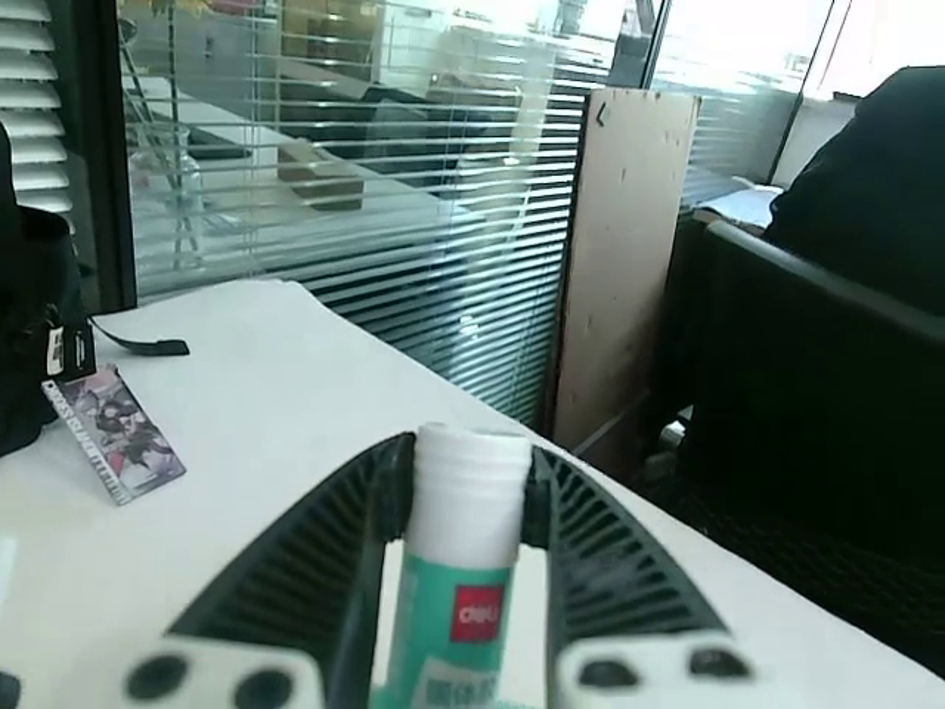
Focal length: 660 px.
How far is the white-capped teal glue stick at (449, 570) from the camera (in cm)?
12.2
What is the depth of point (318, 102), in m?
0.80
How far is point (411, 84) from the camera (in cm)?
89.5
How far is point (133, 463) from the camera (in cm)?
42.0
